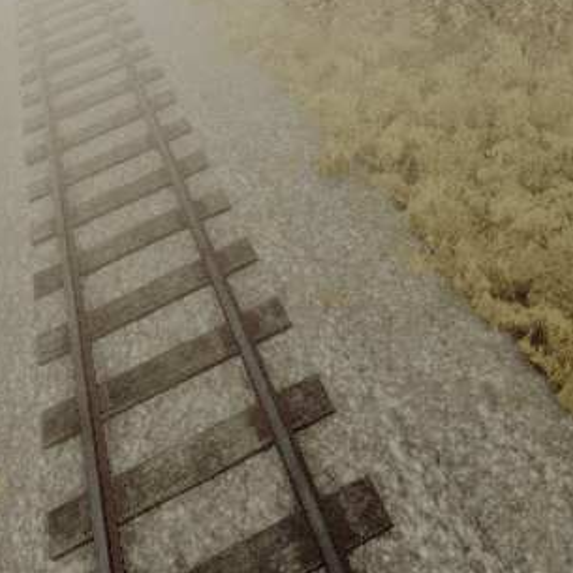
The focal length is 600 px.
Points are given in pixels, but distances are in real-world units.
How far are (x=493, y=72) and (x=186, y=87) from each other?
4882 mm

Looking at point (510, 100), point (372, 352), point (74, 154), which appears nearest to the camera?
point (372, 352)

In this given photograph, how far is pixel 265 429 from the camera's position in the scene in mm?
5249

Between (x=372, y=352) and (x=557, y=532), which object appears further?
(x=372, y=352)

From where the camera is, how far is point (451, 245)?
599 centimetres

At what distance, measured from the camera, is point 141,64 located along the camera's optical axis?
422 inches

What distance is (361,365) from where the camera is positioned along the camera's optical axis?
5.53 metres

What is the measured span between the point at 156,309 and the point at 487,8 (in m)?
6.73

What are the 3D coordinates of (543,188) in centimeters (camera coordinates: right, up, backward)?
(313, 121, -704)

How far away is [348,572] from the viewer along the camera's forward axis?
4.36m

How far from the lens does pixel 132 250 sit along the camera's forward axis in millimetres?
7287

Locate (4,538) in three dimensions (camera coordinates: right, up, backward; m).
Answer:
(-2.35, -2.06, -5.49)

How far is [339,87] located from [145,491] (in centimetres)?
648

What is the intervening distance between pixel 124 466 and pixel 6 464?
1286 mm

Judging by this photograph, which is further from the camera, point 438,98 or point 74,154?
point 74,154

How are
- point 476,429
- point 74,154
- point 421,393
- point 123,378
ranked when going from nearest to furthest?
point 476,429 → point 421,393 → point 123,378 → point 74,154

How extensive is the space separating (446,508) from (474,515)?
210 mm

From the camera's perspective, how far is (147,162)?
28.0 ft

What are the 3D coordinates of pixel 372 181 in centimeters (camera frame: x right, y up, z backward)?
(107, 132, -721)

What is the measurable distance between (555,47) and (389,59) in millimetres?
2551

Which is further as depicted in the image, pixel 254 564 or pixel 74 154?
pixel 74 154

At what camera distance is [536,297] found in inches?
231

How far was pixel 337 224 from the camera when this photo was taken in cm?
689
